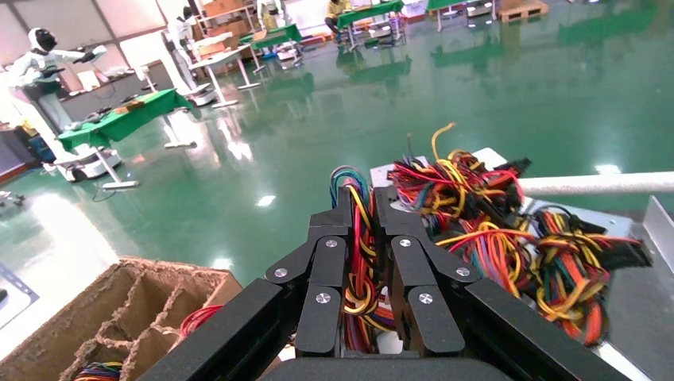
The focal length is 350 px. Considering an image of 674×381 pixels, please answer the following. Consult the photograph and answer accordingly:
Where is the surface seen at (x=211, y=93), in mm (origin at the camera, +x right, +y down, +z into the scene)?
(-2395, -1890, 6463)

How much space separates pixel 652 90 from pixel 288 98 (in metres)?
4.166

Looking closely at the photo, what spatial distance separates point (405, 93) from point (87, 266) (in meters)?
3.615

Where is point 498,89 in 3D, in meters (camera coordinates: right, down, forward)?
(1.695, -1.120, 3.677)

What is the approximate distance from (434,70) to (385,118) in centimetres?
156.1

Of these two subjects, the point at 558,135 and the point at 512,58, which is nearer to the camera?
the point at 558,135

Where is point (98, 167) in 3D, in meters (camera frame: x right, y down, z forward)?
(-2.946, -0.321, 4.203)

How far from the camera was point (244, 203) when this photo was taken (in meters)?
2.867

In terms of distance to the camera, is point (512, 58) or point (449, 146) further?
point (512, 58)

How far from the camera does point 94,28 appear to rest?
7084mm

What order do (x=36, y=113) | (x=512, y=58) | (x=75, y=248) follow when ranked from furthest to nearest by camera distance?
(x=512, y=58)
(x=36, y=113)
(x=75, y=248)

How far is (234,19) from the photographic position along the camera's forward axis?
8.592 m

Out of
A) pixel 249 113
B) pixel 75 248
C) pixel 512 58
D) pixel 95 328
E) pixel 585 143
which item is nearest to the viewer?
pixel 95 328

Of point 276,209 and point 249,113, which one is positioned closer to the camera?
point 276,209

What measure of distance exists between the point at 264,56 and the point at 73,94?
4064 mm

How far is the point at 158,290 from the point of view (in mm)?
579

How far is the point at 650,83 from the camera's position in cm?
297.9

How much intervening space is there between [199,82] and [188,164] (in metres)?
3.435

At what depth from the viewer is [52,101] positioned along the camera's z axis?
386.1 cm

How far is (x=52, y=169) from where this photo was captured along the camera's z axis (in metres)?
5.043

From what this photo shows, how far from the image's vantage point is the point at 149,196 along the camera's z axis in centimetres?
347.2

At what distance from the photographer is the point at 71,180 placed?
14.282ft

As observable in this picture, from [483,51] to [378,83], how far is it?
5.307ft
